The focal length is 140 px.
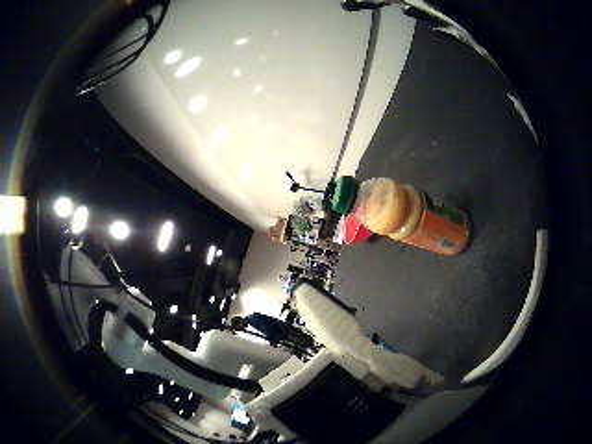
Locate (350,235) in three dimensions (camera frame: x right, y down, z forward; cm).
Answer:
(22.2, 7.2, 55.5)

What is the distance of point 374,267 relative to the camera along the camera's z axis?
15.22 inches

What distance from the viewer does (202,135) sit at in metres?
1.136

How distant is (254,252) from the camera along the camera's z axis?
252.57 inches

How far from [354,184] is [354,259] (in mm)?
538

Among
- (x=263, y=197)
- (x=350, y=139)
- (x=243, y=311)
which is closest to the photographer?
(x=350, y=139)

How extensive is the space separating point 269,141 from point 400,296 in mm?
1215

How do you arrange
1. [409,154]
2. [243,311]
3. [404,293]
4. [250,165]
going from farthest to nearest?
[243,311] → [250,165] → [409,154] → [404,293]

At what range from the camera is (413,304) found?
18.1 cm

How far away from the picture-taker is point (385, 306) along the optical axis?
0.262 m

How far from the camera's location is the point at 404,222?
122 millimetres

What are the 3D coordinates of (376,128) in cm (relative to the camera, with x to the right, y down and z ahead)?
(45.6, -50.8, 65.5)

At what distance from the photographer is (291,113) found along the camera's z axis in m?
0.753

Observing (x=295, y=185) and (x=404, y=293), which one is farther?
(x=295, y=185)

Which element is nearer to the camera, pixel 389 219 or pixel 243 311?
pixel 389 219

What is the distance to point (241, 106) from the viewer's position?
0.754m

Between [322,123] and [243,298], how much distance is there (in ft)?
23.018

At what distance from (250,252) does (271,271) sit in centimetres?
131.4

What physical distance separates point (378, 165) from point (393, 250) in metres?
0.411

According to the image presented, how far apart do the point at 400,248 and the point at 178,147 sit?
2.379 m

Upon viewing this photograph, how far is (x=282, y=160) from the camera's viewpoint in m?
1.250

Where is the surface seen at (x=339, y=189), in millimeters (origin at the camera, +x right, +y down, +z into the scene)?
(44, -29, 140)

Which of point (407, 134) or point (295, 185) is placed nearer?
point (407, 134)
